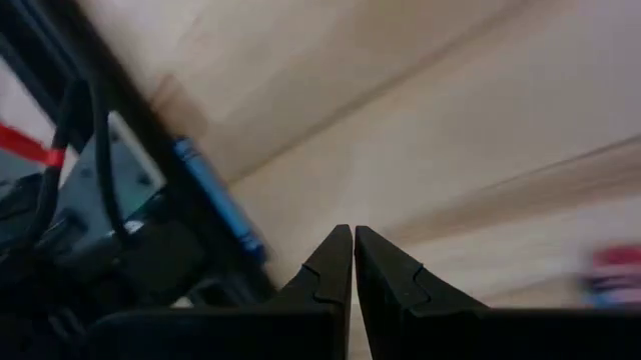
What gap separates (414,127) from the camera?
0.131m

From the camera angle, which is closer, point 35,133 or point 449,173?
point 449,173

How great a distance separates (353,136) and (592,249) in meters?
0.102

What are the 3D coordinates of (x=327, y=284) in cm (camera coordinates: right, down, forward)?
(0.1, 2.1, 6.5)

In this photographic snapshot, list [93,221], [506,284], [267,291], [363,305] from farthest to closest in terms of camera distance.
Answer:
[93,221] → [267,291] → [506,284] → [363,305]

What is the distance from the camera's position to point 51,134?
26.4cm

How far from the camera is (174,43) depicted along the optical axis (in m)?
0.167

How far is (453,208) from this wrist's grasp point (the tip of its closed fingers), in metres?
0.055

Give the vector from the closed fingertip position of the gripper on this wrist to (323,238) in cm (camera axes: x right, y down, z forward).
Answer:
(-1.0, 1.2, 7.1)

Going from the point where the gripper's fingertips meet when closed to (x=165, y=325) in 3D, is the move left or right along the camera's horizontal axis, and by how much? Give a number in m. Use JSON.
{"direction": "left", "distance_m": 0.027}

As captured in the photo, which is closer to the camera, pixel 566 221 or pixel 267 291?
pixel 566 221

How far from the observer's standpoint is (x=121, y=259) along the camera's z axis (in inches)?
6.32

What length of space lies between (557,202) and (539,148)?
23 millimetres

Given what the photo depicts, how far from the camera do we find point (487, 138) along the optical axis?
12.1 cm

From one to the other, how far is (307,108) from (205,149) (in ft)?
0.253

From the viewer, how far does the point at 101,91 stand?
17.7 cm

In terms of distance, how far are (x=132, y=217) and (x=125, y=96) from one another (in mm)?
73

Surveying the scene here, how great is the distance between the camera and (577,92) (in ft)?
0.338

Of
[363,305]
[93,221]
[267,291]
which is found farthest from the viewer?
[93,221]

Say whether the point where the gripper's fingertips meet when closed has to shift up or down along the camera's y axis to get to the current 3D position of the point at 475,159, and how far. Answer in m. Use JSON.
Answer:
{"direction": "up", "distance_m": 0.028}

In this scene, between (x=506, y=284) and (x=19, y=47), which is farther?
(x=19, y=47)

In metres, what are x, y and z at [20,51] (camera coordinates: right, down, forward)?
(-0.191, -0.083, 0.203)

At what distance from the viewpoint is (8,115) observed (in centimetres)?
28.2

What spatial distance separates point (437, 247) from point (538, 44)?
90 mm

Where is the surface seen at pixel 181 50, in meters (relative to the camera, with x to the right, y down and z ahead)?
(-0.074, -0.069, 0.167)

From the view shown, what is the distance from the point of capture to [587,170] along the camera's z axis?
0.364 feet

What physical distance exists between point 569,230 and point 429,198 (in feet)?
0.172
